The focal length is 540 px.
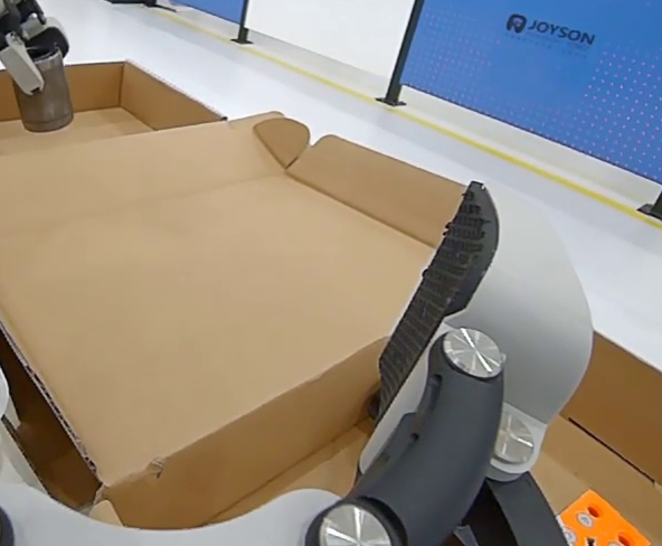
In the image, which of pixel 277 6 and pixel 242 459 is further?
pixel 277 6

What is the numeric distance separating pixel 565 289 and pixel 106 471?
190 millimetres

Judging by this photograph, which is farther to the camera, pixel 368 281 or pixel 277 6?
pixel 277 6

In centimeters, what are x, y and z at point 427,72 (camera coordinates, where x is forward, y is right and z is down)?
(314.5, 54.4, -112.3)

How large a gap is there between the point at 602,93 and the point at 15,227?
114.58 inches

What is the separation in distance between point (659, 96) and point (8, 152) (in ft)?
9.25

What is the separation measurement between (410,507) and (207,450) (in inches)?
7.62

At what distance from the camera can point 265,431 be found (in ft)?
0.91

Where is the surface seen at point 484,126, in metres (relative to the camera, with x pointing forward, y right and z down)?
(3.151, 0.827, -0.791)

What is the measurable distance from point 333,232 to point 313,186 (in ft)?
0.28

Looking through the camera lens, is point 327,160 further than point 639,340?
No

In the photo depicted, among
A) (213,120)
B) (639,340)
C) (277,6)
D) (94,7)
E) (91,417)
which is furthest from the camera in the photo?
(94,7)

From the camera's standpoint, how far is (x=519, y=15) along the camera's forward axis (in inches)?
108.83

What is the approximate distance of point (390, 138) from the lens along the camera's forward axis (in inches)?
110.96

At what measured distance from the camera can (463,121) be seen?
125.76 inches

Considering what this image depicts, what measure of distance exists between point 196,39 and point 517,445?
4.03 m

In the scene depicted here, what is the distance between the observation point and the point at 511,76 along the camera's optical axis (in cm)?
291.2

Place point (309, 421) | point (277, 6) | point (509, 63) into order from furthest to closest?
point (277, 6), point (509, 63), point (309, 421)

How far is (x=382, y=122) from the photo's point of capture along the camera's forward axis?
298.0 centimetres

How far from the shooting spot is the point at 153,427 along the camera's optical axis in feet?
0.79

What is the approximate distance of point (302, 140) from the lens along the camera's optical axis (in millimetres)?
519

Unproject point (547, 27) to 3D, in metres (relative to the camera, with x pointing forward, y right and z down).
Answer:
(2.725, 1.041, -1.168)

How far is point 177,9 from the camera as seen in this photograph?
14.119ft
